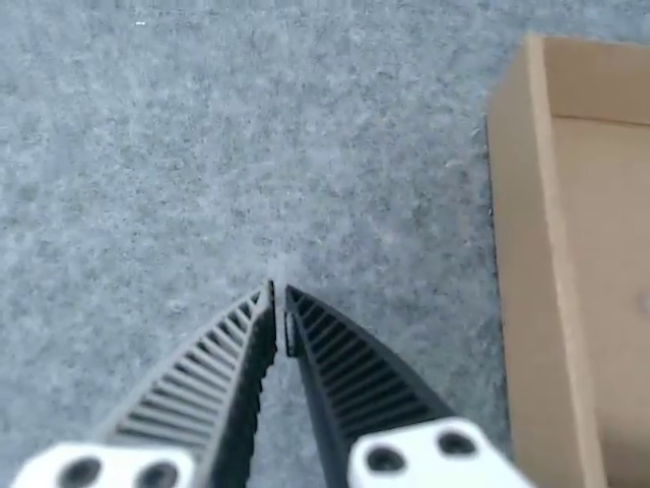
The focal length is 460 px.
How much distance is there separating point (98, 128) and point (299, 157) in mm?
80

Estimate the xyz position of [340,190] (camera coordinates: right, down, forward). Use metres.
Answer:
(0.010, -0.021, 0.187)

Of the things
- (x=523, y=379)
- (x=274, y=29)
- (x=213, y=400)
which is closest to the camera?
(x=213, y=400)

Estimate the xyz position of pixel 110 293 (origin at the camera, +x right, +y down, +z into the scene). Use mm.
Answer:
(-74, 19, 165)

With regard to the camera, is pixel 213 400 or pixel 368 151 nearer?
pixel 213 400

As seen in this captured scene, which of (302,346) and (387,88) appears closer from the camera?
(302,346)

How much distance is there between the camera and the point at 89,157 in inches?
7.05

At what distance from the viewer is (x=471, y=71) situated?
0.685 ft

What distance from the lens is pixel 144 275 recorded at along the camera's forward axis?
168mm

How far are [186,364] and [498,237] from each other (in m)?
0.127

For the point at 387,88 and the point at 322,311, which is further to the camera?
the point at 387,88

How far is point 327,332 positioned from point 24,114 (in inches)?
6.05

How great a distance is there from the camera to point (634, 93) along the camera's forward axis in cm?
18.5

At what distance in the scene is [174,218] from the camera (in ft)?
0.577

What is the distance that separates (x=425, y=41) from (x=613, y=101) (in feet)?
0.272

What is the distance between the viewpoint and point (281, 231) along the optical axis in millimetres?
179

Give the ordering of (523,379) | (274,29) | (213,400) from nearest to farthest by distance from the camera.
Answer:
(213,400)
(523,379)
(274,29)

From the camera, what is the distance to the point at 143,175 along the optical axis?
0.589 feet

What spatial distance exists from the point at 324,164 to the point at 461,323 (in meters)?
0.083

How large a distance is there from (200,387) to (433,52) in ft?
0.595

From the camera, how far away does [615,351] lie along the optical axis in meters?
0.169

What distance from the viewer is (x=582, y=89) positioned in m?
0.186

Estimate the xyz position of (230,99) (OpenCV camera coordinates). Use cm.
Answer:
(-3.6, -5.9, 19.2)
